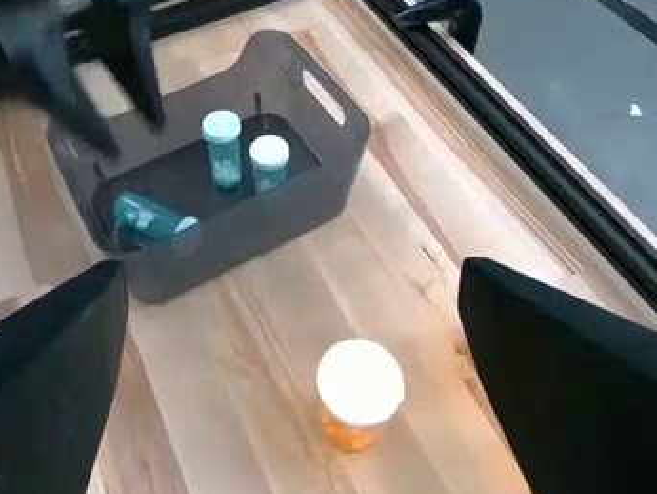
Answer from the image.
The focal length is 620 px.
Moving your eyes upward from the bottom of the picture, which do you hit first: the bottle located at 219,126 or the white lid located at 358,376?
The white lid.
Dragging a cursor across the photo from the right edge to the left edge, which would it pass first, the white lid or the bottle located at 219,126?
The white lid.
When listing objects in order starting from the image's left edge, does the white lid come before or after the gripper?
After.
